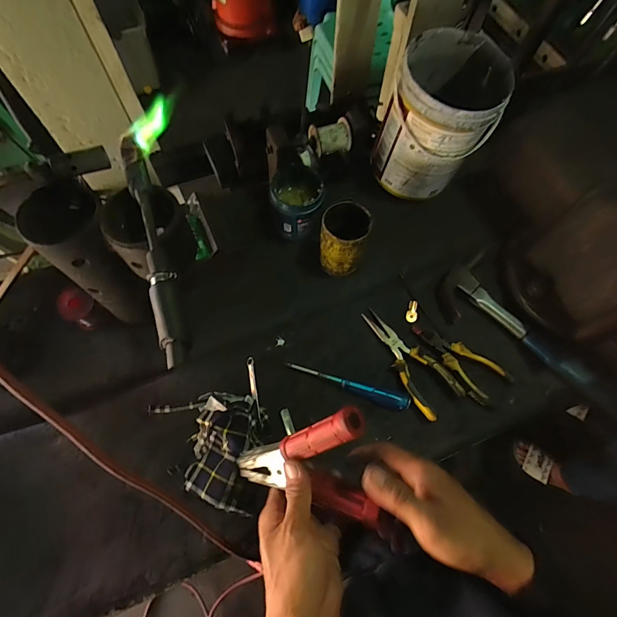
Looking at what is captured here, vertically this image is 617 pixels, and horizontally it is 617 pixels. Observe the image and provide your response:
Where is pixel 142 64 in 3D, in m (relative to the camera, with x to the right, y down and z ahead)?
(-0.903, -1.325, 2.009)

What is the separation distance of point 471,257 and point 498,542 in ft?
1.538

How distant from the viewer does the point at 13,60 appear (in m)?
0.510

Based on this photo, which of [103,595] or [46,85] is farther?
[46,85]

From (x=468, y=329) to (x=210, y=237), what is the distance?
447 mm

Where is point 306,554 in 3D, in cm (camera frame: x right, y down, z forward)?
(-0.2, 20.6, 29.7)

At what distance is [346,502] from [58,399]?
1.594ft

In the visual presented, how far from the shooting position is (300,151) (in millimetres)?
621

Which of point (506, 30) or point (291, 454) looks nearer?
point (291, 454)

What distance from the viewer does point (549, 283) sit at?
23.65 inches

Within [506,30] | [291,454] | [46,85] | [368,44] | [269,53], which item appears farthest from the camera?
[269,53]

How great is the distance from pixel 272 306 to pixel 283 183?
22.0cm

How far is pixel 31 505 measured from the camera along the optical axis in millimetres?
508

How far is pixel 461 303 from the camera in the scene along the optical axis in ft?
1.998

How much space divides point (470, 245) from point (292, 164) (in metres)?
0.352

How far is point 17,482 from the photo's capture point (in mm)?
515

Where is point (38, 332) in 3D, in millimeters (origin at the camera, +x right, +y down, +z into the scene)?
(-440, 39, 591)

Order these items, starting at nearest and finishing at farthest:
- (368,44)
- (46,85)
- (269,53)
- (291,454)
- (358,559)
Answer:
(291,454), (358,559), (46,85), (368,44), (269,53)

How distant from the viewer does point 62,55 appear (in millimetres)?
528

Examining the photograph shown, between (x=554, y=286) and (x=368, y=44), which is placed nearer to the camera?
(x=554, y=286)

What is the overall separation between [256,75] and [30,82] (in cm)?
207.4

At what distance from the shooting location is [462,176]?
71.6cm

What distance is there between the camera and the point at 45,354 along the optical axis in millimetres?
584
